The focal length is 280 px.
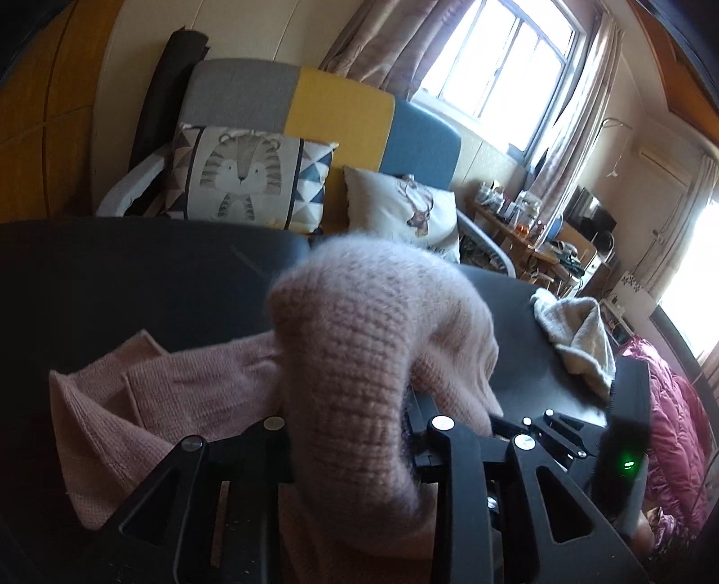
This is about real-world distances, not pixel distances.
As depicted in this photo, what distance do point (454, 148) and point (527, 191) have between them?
71.3cm

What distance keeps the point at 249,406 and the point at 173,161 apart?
79.4cm

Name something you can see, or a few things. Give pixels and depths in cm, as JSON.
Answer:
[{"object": "black counter", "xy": [135, 269], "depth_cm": 28.0}, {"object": "cream knit", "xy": [579, 337], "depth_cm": 48.6}, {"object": "pink knit sweater", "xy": [355, 359], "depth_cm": 7.6}]

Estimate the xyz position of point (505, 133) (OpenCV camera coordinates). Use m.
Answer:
(0.955, -1.059, 1.316)

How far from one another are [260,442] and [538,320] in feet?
2.267

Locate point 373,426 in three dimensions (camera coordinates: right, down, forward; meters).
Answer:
(0.005, 0.034, 0.070)

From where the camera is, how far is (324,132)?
2.644 feet

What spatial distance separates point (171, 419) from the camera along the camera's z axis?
16.6 cm

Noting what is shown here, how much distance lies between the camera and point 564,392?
39.9 cm

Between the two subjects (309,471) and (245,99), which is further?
(245,99)

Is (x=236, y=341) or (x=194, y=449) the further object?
(x=236, y=341)

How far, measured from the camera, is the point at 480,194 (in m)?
1.401

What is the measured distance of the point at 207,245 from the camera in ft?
1.197

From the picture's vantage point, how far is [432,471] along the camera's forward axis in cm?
7.0

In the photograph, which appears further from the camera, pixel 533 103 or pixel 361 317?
pixel 533 103

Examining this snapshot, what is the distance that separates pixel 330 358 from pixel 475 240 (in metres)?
1.088

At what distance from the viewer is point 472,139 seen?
1266mm

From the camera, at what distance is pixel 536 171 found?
1434mm
